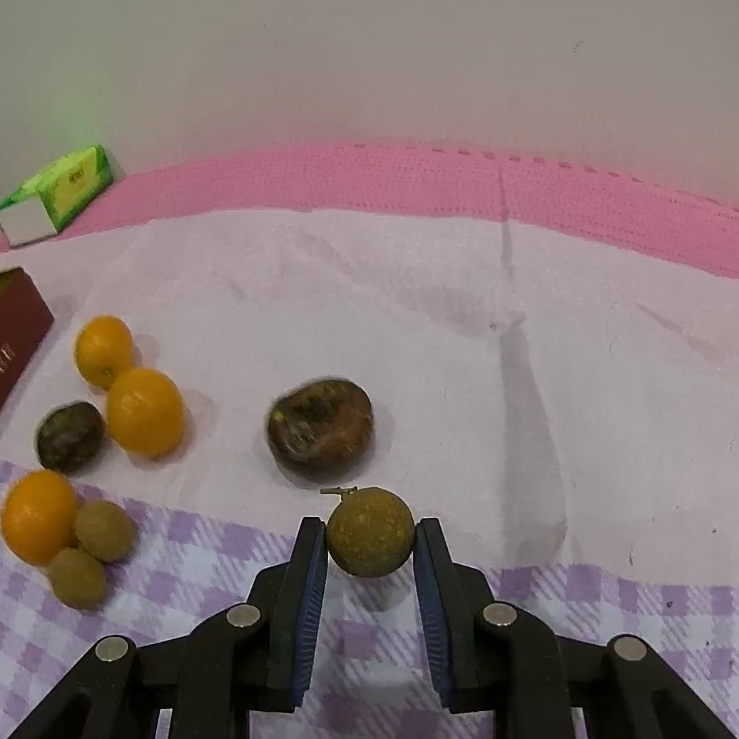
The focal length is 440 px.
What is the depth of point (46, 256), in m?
0.334
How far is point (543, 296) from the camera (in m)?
0.230
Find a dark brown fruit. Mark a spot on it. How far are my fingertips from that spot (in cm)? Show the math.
Where the fingertips would meet: pixel (371, 540), depth ≈ 12.9 cm
Dark brown fruit: pixel (321, 426), depth ≈ 15.9 cm
Forward = object depth - fingertip depth = 15.9 - 12.9 = 3.0 cm
Right of the fingertips ≈ -1.8 cm
Down from the fingertips ≈ -3.4 cm
Total distance = sqrt(forward^2 + right^2 + down^2) = sqrt(3.0^2 + (-1.8)^2 + (-3.4)^2) = 4.9 cm
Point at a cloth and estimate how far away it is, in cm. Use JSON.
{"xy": [665, 448], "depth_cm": 16.6}
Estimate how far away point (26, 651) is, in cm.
12.4
